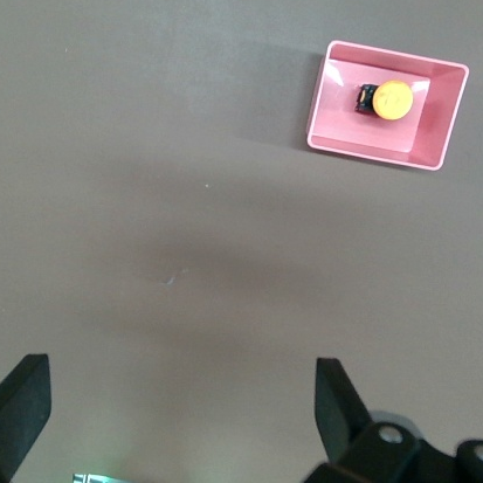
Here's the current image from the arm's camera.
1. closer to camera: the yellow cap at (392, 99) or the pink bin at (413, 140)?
the yellow cap
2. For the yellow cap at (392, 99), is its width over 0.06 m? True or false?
false
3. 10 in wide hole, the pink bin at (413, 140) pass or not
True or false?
true
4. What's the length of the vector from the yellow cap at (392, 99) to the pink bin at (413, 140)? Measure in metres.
roughly 0.108 m
